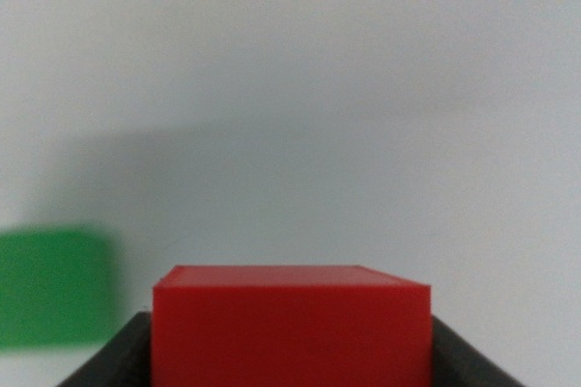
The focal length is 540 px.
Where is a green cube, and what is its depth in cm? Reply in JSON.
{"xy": [41, 272], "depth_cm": 20.4}
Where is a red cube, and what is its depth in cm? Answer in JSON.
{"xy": [292, 344], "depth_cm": 9.7}
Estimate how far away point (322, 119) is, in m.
0.27
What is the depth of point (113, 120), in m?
0.26
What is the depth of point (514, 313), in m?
0.26
